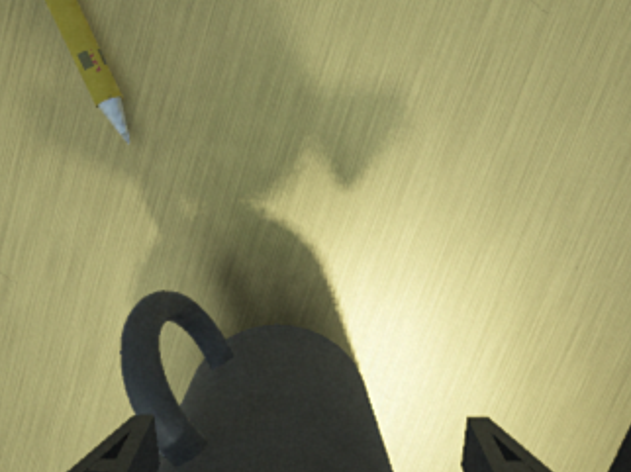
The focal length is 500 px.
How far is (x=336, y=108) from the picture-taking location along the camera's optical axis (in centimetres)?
19.5

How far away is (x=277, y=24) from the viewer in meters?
0.189

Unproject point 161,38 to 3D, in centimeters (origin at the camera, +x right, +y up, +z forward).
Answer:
(-5.8, 7.3, 18.8)

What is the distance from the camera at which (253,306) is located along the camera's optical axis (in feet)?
0.671

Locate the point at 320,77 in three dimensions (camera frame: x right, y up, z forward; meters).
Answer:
(0.001, 0.060, 0.193)

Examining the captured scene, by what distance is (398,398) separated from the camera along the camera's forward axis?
0.213 metres

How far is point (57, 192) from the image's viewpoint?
194 millimetres

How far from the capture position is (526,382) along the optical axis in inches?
8.46

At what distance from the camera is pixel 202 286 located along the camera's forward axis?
0.664 feet

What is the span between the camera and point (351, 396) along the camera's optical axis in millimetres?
164

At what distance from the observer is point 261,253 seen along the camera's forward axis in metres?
0.201
